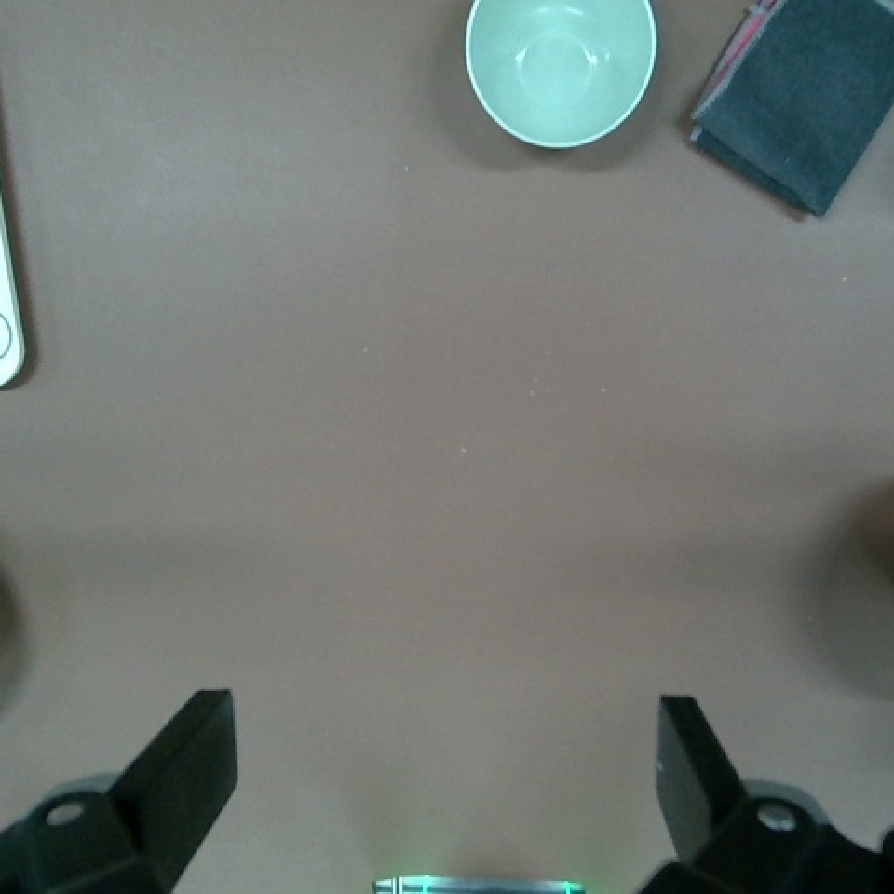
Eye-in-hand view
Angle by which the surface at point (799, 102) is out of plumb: 85°
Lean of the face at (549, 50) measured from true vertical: 87°
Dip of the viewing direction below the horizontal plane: 76°
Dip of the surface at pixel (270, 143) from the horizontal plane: 0°
